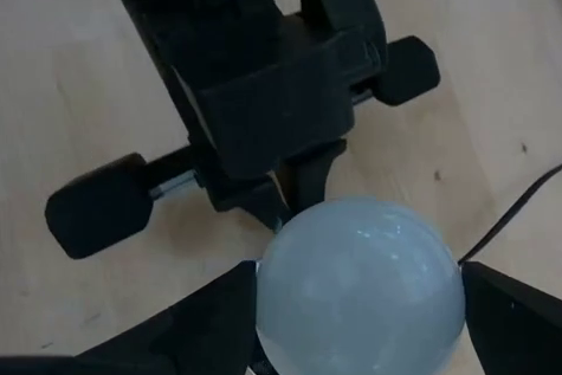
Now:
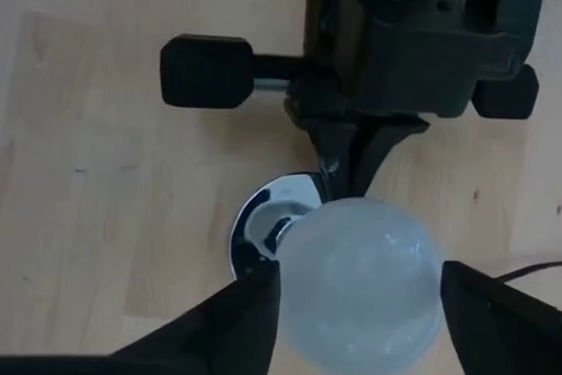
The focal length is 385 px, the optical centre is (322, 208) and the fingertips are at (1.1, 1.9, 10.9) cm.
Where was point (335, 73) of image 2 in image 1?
[214, 150]
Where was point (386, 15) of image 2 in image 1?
[207, 81]
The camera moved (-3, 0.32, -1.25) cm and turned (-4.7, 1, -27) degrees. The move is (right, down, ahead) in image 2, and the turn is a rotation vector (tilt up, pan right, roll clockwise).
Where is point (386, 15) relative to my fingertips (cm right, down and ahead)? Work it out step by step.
Same point in image 1: (207, 81)
Lens distortion: small
With the camera's turn undone = (207, 81) rotated by (4.7, -1, 27) degrees = (276, 3)
Disparity in x = 276 - 386 = -110 px
Pixels from centre = 276 - 322 = -46 px
Depth = (focal length * move right - pixels from centre * move ahead) / disparity = (385 * (-3) - (-46) * (-1.25)) / (-110) = (-1155 - 57.5) / (-110) = -1212.5 / (-110) = 11.0 cm
Right of the camera = (x - centre x) * depth / focal length = (386 - 322) * 11.0 / 385 = 1.8 cm
Down from the camera = (y - centre y) * depth / focal length = (15 - 208) * 11.0 / 385 = -5.5 cm
From the fingertips = (right, down, depth) - fingertips = (1.8, -5.5, 11.0) - (1.1, 1.9, 10.9) = (0.7, -7.4, 0.1) cm
Between the fingers? no
